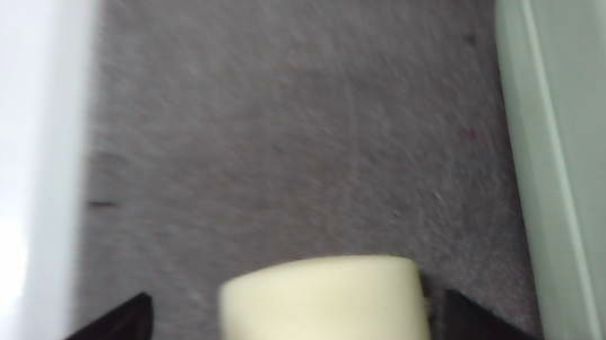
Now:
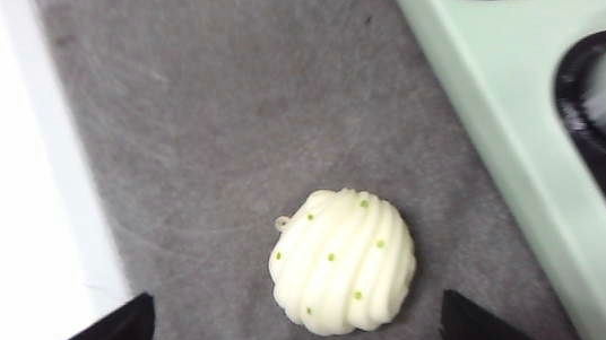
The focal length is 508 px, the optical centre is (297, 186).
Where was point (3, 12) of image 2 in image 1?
[43, 140]
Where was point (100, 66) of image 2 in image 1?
[132, 253]
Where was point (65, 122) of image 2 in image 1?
[62, 317]
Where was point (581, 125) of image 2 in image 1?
out of view
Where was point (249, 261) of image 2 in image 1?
out of view
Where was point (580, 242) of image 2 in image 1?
out of view
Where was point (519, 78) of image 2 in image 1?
out of view
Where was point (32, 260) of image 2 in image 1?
out of view
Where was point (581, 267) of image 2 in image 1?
out of view
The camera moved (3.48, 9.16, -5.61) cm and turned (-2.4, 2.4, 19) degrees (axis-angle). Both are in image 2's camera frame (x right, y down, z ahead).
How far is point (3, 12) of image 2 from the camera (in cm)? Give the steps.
In image 1: (43, 140)
Lens distortion: small
With the camera's turn undone = (43, 140) rotated by (2.4, -2.4, -19) degrees = (11, 209)
Disparity in y = 209 − 12 = 197 px
Pixels from centre = 209 − 186 = 23 px
Depth = (focal length × move down − pixels from centre × move ahead) / disparity = (508 × 9.16 − 23 × (-5.61)) / 197 = (4653.28 − (-129.03)) / 197 = 4782.31 / 197 = 24.3 cm
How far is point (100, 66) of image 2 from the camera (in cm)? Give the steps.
In image 1: (132, 253)
Lens distortion: small
With the camera's turn undone = (132, 253) rotated by (2.4, -2.4, -19) degrees = (137, 286)
Disparity in y = 286 − 66 = 220 px
Pixels from centre = 286 − 186 = 100 px
Depth = (focal length × move down − pixels from centre × move ahead) / disparity = (508 × 9.16 − 100 × (-5.61)) / 220 = (4653.28 − (-561)) / 220 = 5214.28 / 220 = 23.7 cm
